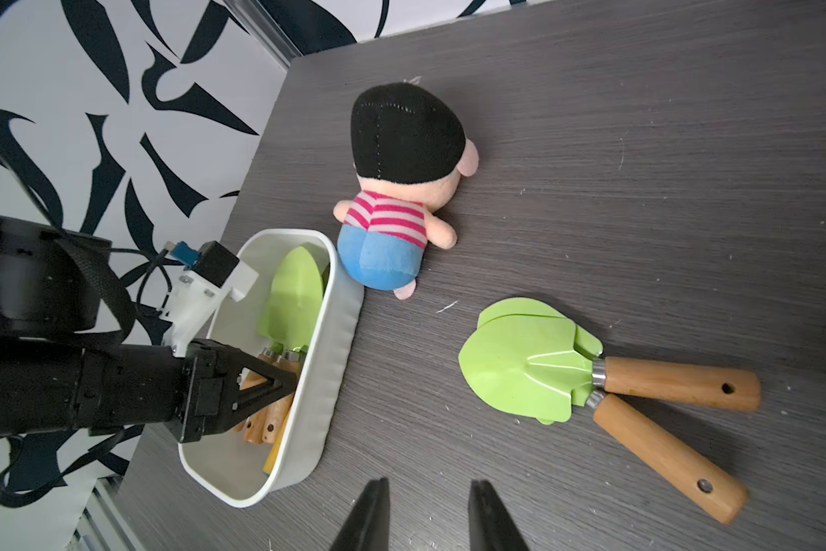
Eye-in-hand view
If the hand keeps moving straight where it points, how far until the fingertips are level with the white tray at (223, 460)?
Something like 17.9 cm.
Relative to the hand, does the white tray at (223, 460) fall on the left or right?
Pretty sure it's left.
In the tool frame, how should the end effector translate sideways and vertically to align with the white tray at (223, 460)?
The gripper should go 22.1 cm left and 20.3 cm down.
